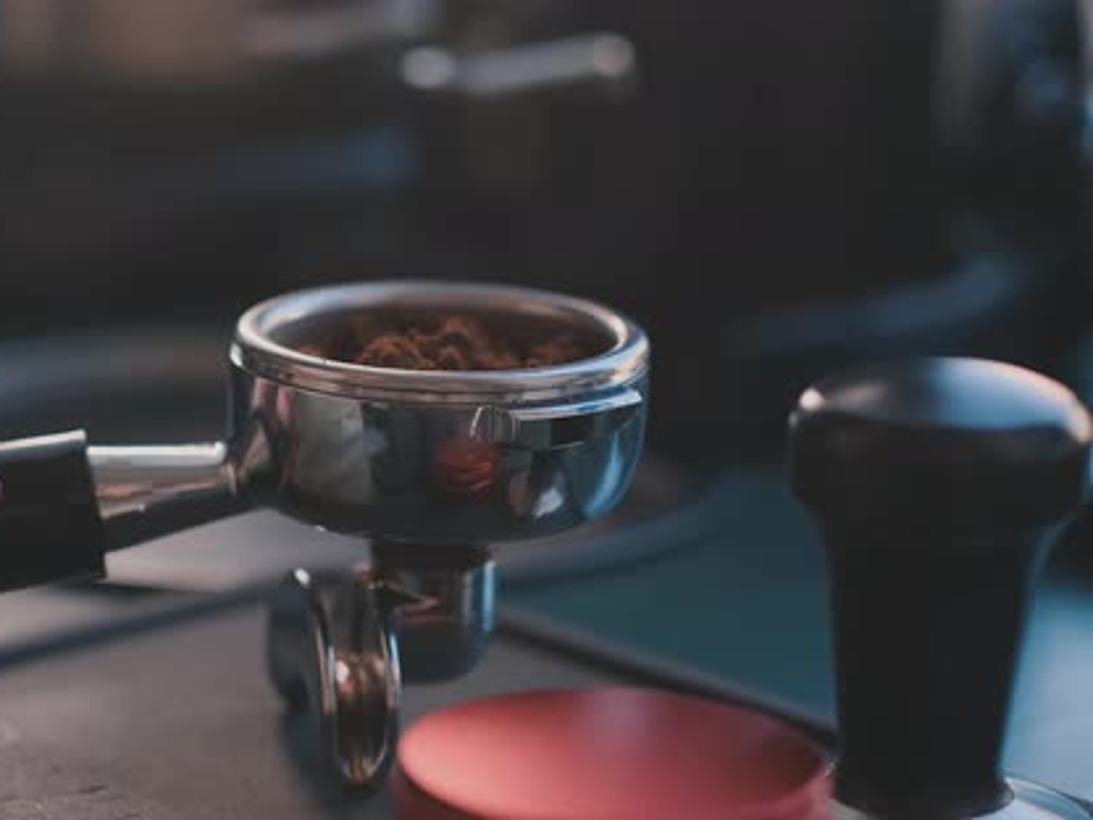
How wide does the hand have to open to take the chrome portafilter basket seen at (421, 487), in inches? Just the number.
3.1
Can you tell how far the chrome portafilter basket seen at (421, 487) is from the camera, in inches? Just the number.
18.9
